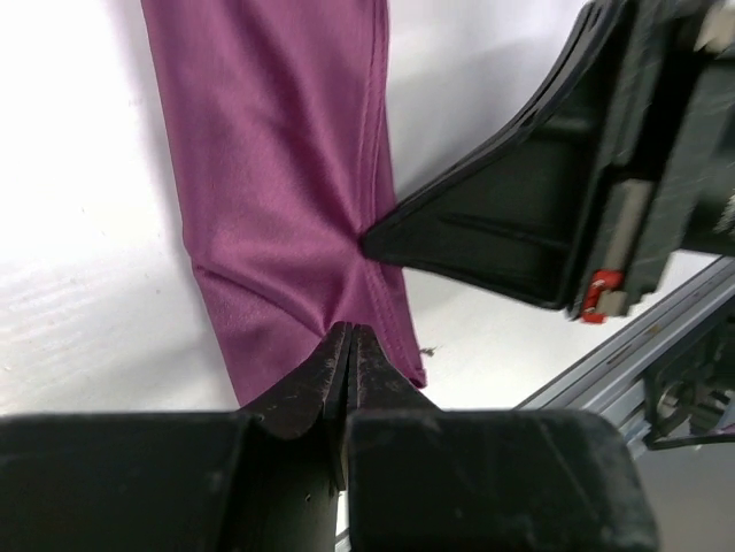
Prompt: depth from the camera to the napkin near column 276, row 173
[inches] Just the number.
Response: 7

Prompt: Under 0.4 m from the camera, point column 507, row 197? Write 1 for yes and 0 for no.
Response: 1

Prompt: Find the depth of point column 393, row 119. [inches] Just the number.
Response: 7

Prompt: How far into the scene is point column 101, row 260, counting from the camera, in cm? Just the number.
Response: 15

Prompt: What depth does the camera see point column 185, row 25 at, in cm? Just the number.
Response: 14

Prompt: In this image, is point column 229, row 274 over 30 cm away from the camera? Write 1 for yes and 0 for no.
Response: 0

